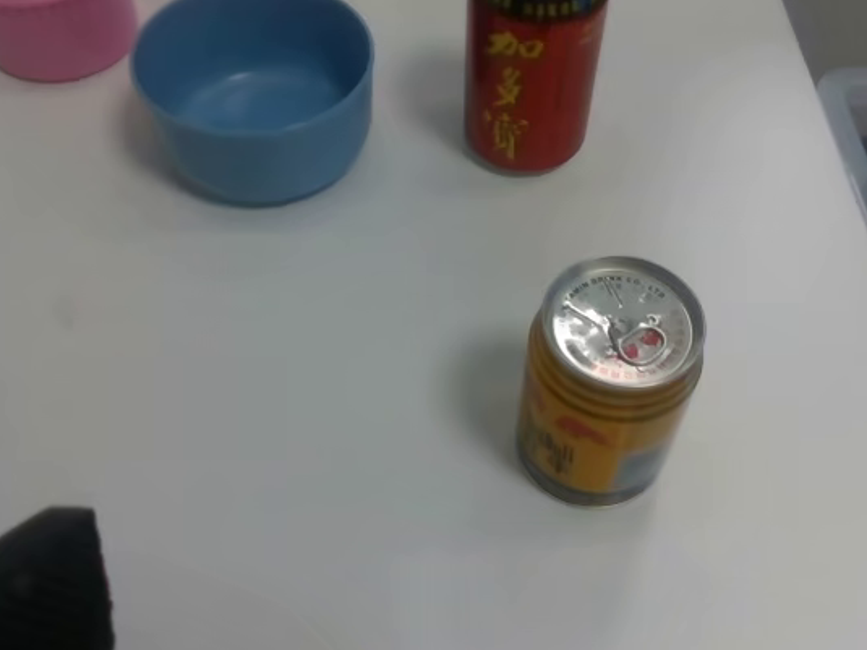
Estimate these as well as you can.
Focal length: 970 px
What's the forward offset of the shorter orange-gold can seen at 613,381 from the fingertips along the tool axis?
The approach-axis offset between the TCP and the shorter orange-gold can seen at 613,381 is 20.3 cm.
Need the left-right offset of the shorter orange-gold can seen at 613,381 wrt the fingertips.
The horizontal offset in the image from the tool tip to the shorter orange-gold can seen at 613,381 is 3.8 cm right.
